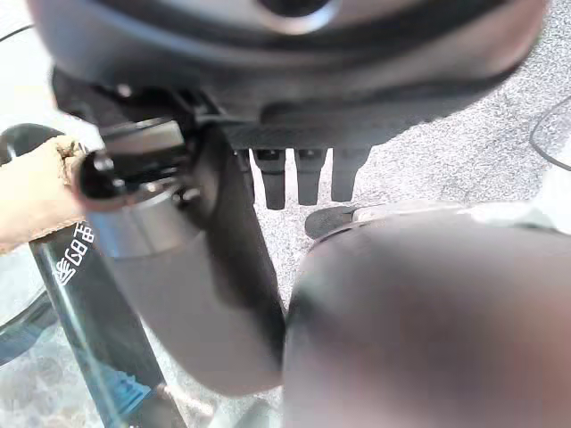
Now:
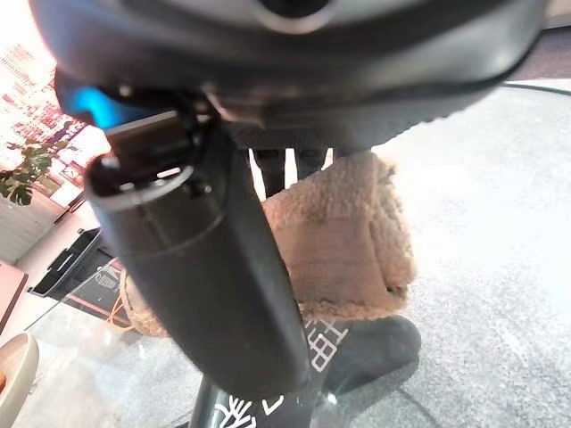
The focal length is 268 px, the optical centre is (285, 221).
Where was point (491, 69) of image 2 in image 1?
on the gripper
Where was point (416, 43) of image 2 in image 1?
on the gripper
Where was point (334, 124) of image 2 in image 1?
on the gripper
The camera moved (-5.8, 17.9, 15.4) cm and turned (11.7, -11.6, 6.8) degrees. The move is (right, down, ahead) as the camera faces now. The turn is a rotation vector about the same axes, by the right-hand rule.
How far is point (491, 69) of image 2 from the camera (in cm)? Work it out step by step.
Same point in image 1: it moves with the camera, so can't triangulate
Depth by eye ≈ 5.2 cm
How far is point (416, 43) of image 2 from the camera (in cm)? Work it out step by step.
Same point in image 1: it moves with the camera, so can't triangulate
Depth by eye ≈ 4.7 cm
